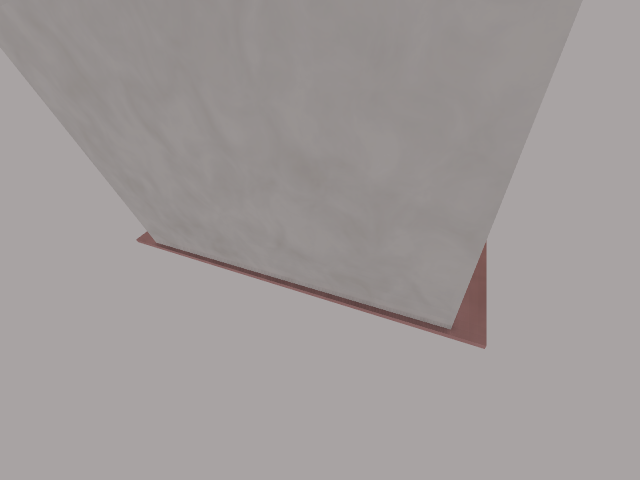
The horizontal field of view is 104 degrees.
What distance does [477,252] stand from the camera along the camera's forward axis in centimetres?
145.9

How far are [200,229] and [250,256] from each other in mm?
633

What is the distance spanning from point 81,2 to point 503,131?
237.1 centimetres

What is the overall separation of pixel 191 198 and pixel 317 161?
148.5 centimetres

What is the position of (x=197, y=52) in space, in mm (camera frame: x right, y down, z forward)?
(-664, -1016, 1365)

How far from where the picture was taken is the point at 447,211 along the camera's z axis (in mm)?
1368

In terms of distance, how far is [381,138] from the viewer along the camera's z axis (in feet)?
4.121

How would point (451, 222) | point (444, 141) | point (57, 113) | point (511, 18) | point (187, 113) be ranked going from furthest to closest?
1. point (57, 113)
2. point (187, 113)
3. point (451, 222)
4. point (444, 141)
5. point (511, 18)

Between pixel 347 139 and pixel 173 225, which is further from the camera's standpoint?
pixel 173 225

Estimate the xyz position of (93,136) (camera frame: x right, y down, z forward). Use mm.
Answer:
(-2140, -978, 2381)

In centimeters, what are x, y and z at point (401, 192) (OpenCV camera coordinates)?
(45.6, -26.6, 140.9)

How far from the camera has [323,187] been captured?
162.0 cm

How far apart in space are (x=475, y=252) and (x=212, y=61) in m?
1.816

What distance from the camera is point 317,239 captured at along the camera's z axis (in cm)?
199.5

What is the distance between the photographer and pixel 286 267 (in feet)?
8.164

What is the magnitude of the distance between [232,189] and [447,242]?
161.2 centimetres

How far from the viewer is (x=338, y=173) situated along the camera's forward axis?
1501mm

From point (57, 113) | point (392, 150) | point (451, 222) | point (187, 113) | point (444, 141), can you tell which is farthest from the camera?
point (57, 113)

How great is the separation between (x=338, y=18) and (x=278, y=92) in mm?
442

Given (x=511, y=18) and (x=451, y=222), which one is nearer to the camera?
(x=511, y=18)

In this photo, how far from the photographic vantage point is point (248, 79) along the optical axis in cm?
134.5

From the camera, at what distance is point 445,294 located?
5.906 feet

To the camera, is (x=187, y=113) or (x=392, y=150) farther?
(x=187, y=113)
